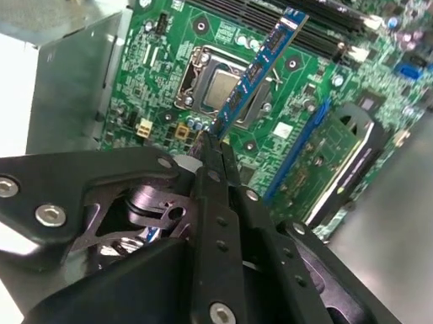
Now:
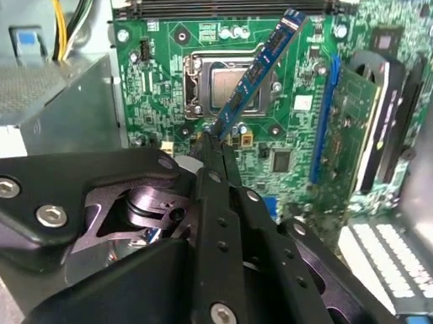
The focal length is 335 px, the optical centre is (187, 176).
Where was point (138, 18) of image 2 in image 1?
out of view
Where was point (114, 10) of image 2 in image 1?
out of view
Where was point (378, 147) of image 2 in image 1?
[338, 192]
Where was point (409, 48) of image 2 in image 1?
[383, 117]
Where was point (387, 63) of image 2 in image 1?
[372, 123]
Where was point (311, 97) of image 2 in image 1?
[291, 128]
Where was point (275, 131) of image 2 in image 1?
[249, 147]
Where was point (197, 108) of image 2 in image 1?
[188, 99]
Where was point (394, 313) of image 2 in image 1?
out of view
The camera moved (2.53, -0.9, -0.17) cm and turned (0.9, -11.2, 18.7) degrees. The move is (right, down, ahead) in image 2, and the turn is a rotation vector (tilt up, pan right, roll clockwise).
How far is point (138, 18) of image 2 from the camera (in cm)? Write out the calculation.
Same point in image 1: out of view, so can't triangulate
Depth by eye ≈ 23.7 cm
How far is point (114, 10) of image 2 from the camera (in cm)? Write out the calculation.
Same point in image 1: out of view, so can't triangulate
Depth by eye ≈ 23.3 cm
